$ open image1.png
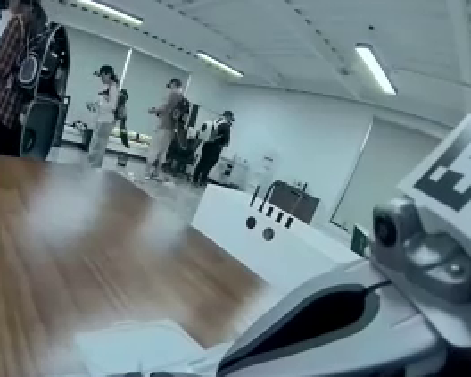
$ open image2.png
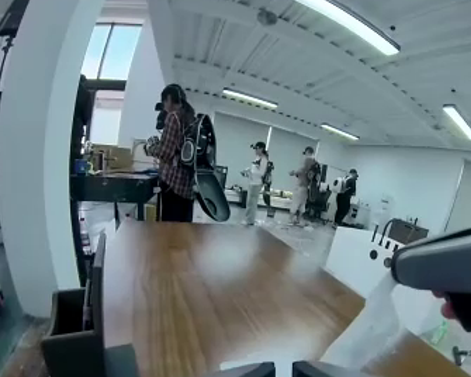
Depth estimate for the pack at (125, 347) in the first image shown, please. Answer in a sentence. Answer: Looking through the camera, the pack at (125, 347) in the first image shown is about 0.21 m away.
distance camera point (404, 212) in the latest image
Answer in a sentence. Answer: From the lens, point (404, 212) in the latest image is about 4.01 m away.
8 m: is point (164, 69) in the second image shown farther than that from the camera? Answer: no
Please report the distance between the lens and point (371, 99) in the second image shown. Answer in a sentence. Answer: In camera coordinates, point (371, 99) in the second image shown has a depth of 3.39 m.
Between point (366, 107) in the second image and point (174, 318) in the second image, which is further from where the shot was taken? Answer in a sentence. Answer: Depth comparison of point (174, 318) in the second image and point (366, 107) in the second image: the farther is point (366, 107) in the second image.
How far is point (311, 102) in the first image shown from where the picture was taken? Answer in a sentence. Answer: The distance from the camera to point (311, 102) in the first image shown is 5.38 m.
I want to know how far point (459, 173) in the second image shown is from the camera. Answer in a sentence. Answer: Point (459, 173) in the second image shown lies at roughly 3.05 m from the camera.
